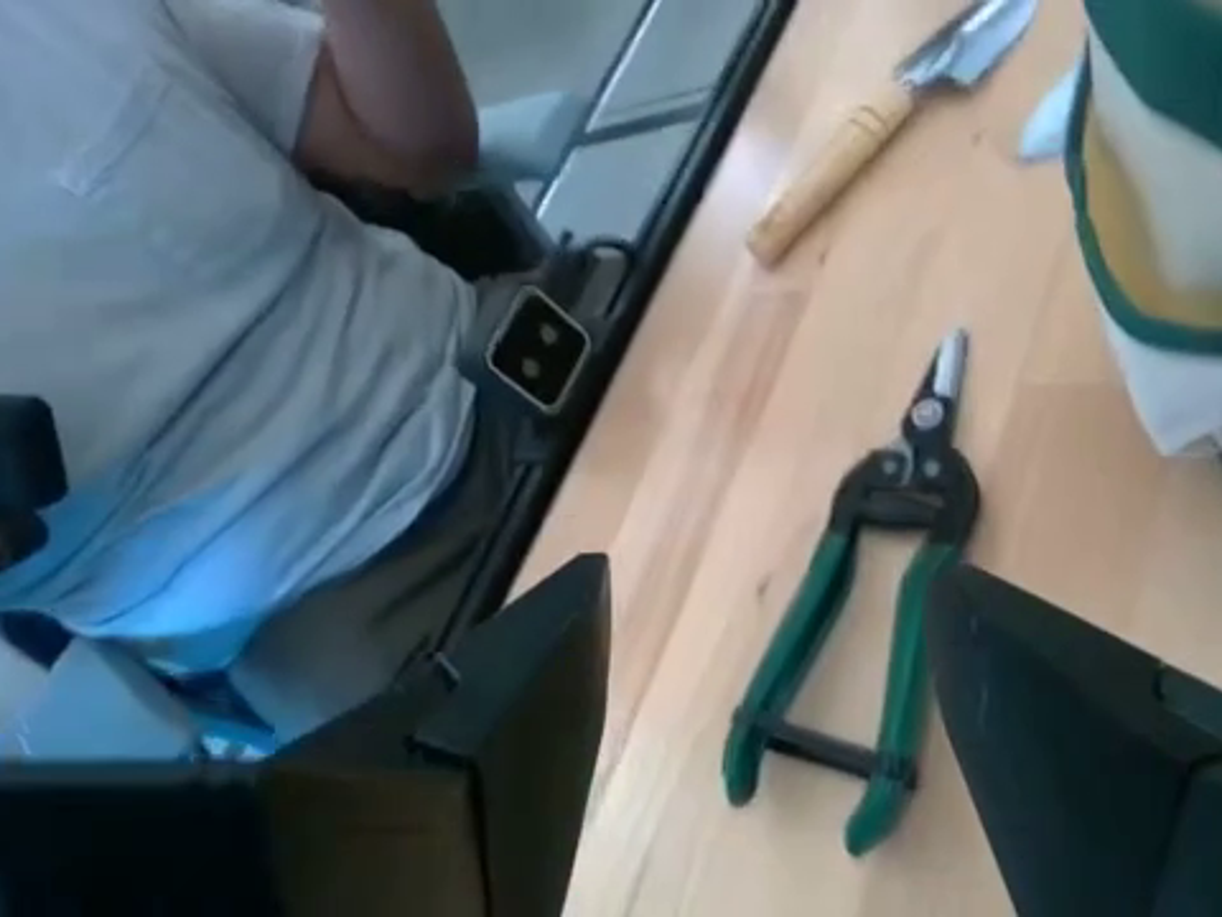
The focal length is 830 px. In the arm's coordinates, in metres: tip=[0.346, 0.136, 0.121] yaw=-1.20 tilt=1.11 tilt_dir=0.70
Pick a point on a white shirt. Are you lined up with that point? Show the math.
White shirt: pixel (192, 332)
Going straight down, the gripper lands at: (1048, 812)
Gap right in the picture ≈ -0.341 m
Gap up in the picture ≈ 0.256 m
Picture right, in the arm's axes = (cos(yaw), sin(yaw)) = (cos(-1.20), sin(-1.20)) = (0.362, -0.932)
Picture up, in the arm's axes = (-sin(yaw), cos(yaw)) = (0.932, 0.362)
Move = gap right × picture right + gap up × picture up = -0.341 × (0.362, -0.932) + 0.256 × (0.932, 0.362) = (0.115, 0.410) m
New position = tip + move = (0.346, 0.136) + (0.115, 0.410) = (0.461, 0.546) m
Distance to move = √(0.115² + 0.410²) = 0.426 m
Lined up (within 0.02 m)? 0.426 ≥ 0.02, so no
